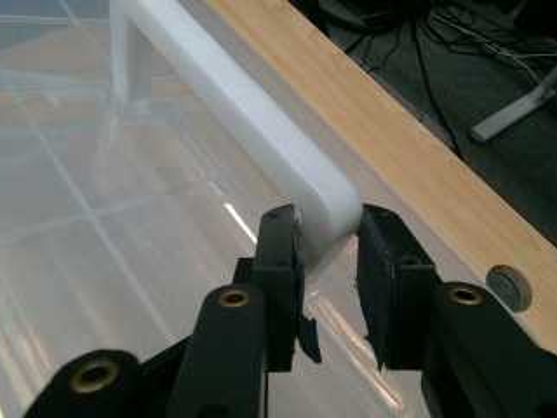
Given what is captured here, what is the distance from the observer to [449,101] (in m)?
1.444

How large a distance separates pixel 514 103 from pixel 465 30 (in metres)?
0.461

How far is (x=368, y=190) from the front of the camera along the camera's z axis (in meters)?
0.404

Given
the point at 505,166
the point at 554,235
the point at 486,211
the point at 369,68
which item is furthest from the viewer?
the point at 369,68

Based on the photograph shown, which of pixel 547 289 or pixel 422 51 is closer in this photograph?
pixel 547 289

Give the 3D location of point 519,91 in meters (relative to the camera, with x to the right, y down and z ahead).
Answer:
(1.003, -0.489, 1.516)

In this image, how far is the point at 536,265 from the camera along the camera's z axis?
1.265 ft

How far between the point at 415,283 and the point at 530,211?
1443 millimetres

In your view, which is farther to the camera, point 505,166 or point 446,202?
point 505,166

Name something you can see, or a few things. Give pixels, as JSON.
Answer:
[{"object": "handle", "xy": [277, 131]}]

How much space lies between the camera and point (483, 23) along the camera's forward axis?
1.705 metres

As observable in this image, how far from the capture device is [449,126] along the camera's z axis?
1381 millimetres

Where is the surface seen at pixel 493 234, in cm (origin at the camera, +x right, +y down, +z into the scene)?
(23.3, 2.7, 39.7)

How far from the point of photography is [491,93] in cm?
149.0

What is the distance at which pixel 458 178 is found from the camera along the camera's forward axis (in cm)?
42.9

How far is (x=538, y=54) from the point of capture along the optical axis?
1588mm

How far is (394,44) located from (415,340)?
172.6cm

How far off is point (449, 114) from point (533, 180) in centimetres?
38.2
